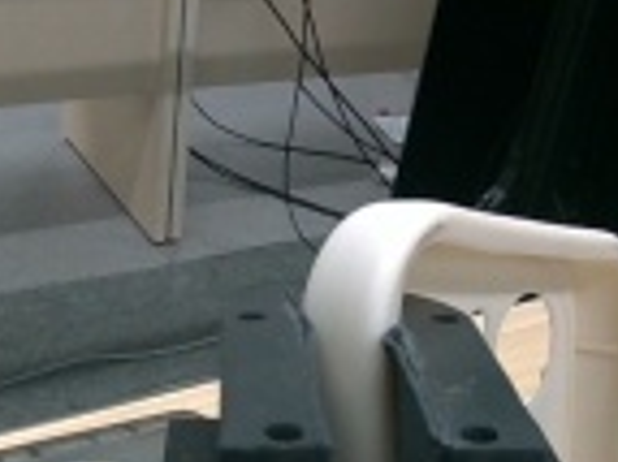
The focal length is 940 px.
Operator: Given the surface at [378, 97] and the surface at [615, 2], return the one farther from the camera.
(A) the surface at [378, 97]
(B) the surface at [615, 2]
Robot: A
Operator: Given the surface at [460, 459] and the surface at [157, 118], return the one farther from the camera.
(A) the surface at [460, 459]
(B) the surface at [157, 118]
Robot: B
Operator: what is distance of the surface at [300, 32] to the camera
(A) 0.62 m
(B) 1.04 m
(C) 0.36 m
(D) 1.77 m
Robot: D
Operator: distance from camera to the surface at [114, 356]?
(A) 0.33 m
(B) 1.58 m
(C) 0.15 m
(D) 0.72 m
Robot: B
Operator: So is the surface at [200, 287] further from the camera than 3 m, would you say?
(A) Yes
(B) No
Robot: B
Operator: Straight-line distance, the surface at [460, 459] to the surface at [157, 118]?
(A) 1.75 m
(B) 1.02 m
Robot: A
